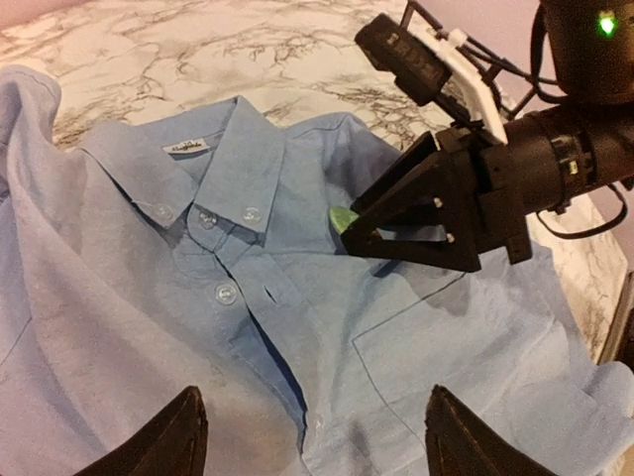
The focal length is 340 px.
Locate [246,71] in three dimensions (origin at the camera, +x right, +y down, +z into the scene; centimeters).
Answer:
(-6.7, -15.9, 30.2)

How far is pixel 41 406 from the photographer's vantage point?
0.382ft

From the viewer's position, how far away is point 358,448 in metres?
0.159

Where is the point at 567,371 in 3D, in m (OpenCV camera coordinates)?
(0.227, 0.124, 0.228)

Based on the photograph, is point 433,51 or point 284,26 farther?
point 284,26

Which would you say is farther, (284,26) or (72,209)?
(284,26)

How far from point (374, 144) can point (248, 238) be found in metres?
0.128

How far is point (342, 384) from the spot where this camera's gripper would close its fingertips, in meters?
0.089

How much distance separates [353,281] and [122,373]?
14.0cm

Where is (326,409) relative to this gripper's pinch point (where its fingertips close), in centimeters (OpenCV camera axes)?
(0.6, 4.1, 7.2)

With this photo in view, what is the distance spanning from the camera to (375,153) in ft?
0.829

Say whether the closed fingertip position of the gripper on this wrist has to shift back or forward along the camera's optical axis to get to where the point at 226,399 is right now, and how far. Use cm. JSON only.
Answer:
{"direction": "forward", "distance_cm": 5.5}

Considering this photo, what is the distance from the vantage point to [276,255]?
0.203 m

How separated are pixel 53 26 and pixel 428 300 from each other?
48.8cm

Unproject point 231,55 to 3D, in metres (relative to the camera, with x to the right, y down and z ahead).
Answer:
(-0.086, -0.184, 0.309)

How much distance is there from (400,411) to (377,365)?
3.2cm

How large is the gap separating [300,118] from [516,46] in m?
0.498

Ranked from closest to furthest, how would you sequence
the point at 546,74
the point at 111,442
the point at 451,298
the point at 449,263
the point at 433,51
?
1. the point at 111,442
2. the point at 433,51
3. the point at 449,263
4. the point at 451,298
5. the point at 546,74

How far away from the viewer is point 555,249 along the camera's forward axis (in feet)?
1.068

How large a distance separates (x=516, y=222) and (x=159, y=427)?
6.61 inches

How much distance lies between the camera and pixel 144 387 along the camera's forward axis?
0.133m

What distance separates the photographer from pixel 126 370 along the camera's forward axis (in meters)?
0.132

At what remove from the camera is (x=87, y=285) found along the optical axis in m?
0.135

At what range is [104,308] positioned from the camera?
0.135 metres

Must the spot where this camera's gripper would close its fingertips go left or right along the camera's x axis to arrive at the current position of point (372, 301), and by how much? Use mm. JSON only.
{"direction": "right", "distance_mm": 36}

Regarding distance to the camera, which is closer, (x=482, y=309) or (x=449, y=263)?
(x=449, y=263)

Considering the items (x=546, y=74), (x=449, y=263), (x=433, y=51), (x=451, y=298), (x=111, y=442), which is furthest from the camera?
(x=546, y=74)
